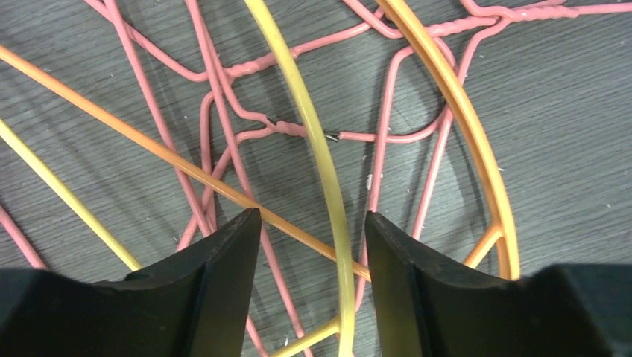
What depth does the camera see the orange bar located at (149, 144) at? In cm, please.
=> 15.3
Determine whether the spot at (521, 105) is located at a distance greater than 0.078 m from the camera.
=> yes
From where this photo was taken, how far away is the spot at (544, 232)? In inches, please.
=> 7.0
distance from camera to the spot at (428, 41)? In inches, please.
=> 5.6
